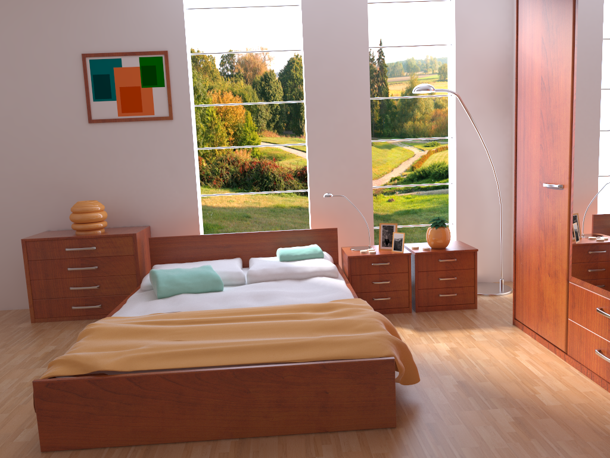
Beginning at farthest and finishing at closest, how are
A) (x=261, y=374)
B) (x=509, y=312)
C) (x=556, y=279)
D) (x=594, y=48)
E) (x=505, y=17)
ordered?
(x=505, y=17)
(x=509, y=312)
(x=556, y=279)
(x=594, y=48)
(x=261, y=374)

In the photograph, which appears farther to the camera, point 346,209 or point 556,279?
point 346,209

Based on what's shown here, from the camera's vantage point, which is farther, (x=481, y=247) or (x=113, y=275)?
(x=481, y=247)

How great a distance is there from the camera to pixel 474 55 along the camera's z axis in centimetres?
416

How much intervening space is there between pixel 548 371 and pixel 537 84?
1517mm

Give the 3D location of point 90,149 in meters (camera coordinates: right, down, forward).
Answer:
(-1.67, -0.61, 4.10)

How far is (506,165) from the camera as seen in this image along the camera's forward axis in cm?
429

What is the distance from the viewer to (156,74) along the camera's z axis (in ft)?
13.3

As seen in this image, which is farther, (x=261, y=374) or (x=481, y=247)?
(x=481, y=247)

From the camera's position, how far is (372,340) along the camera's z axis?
7.37 feet

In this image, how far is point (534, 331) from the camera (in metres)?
3.09

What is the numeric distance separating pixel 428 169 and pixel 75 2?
12.9 ft

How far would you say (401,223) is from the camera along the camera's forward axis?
6266 millimetres

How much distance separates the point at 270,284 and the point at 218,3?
3.95 m

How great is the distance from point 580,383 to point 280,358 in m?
1.45

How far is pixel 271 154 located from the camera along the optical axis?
6246 millimetres

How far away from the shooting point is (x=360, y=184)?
4.25 metres

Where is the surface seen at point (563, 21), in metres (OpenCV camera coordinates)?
(1.27, -1.02, 2.60)

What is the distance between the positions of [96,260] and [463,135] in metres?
2.97

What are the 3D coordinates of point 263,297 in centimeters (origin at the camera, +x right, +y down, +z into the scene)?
(-25, 40, 309)

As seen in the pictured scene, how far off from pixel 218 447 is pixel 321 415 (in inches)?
16.7

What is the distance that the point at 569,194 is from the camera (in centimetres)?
263

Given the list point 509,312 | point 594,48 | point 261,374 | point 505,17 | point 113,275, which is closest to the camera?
point 261,374
